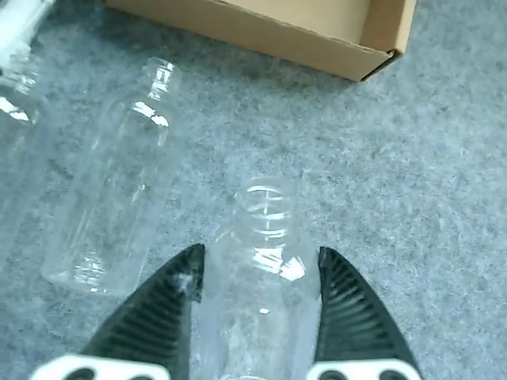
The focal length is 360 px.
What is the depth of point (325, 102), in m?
0.211
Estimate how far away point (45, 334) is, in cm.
18.0
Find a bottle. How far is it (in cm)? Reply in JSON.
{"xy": [108, 217], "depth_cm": 18.8}
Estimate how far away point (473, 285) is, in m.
0.222
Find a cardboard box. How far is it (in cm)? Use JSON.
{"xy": [283, 35], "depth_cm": 17.7}
